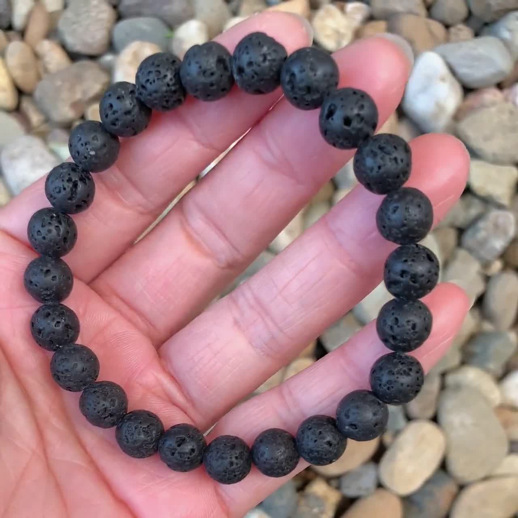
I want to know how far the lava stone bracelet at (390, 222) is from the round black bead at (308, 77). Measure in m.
0.023
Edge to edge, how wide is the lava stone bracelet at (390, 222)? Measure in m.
0.060
